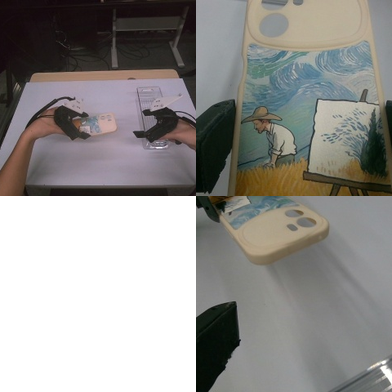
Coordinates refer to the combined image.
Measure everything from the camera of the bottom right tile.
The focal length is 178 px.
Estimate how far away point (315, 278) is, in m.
0.269
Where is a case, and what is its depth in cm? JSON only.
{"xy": [277, 234], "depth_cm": 15.2}
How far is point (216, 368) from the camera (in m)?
0.068
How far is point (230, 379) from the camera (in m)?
0.199
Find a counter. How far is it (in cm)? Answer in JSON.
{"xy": [318, 309], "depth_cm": 23.8}
